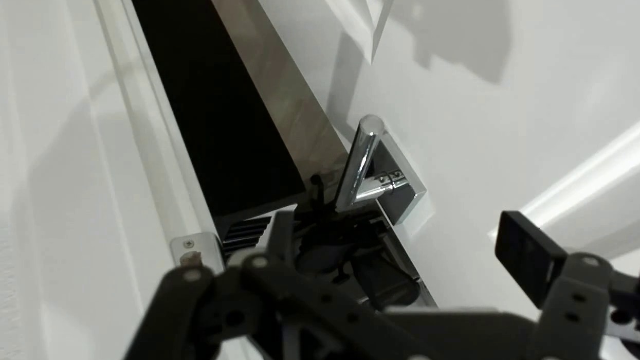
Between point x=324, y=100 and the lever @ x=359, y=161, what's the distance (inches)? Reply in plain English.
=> Point x=324, y=100 and the lever @ x=359, y=161 are 7.9 inches apart.
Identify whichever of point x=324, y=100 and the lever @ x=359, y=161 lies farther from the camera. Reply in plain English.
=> Between point x=324, y=100 and the lever @ x=359, y=161, the more distant from the lens is point x=324, y=100.
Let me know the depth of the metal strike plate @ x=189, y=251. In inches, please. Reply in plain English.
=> Relative to the camera, the metal strike plate @ x=189, y=251 sits at a depth of 12.6 inches.
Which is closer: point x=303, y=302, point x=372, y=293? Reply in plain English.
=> Of the two, point x=303, y=302 and point x=372, y=293, the one nearest the camera is point x=303, y=302.
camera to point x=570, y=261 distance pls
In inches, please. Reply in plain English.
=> From where the picture was taken, point x=570, y=261 is about 4.5 inches away.
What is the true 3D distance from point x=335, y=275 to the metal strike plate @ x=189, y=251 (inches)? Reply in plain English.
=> Measured point to point, point x=335, y=275 and the metal strike plate @ x=189, y=251 are 118.8 inches apart.
